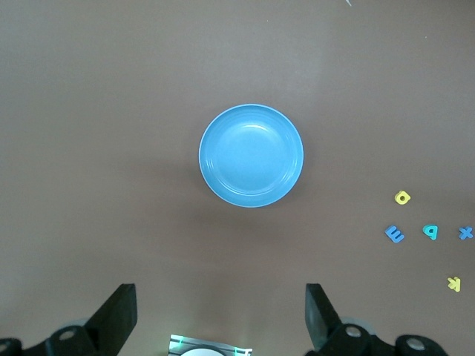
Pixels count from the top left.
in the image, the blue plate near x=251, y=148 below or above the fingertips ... above
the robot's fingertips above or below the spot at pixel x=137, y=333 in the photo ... above
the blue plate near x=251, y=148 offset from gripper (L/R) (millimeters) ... right 32
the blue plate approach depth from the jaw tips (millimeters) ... 401
